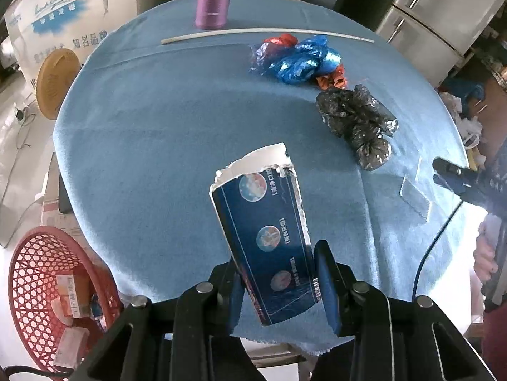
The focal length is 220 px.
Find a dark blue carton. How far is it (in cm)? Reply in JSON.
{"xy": [266, 231], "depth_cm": 9.2}
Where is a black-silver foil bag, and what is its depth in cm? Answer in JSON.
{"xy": [359, 120], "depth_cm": 25.2}
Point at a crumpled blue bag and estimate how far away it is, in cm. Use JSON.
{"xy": [305, 59], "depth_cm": 26.5}
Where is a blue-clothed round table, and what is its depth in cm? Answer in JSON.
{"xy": [155, 159], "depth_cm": 19.7}
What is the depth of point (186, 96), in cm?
23.9
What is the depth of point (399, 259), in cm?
22.7
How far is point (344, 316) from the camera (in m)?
0.066
